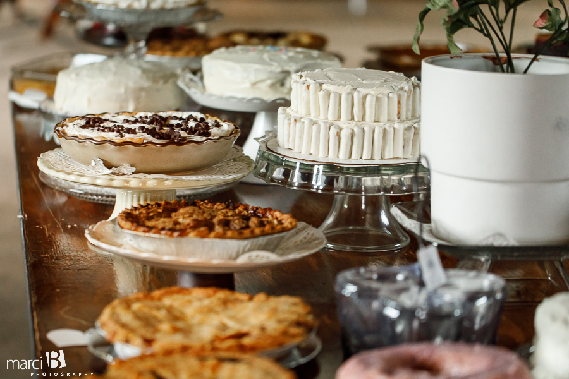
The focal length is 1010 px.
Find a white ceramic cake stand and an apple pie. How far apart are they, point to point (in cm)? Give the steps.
White ceramic cake stand: pixel (145, 182), depth ≈ 150.9 cm
Apple pie: pixel (206, 321), depth ≈ 115.0 cm
Difference in the image plane ≈ 19.9 cm
Depth difference = 150.9 - 115.0 = 35.9 cm
Distance = √(difference in the image plane² + depth difference²) = √(19.9² + 35.9²) = 41.0 cm
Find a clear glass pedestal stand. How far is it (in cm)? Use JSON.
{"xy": [350, 199], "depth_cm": 161.8}
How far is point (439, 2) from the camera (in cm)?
124.0
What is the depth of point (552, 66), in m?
1.34
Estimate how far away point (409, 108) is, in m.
1.52
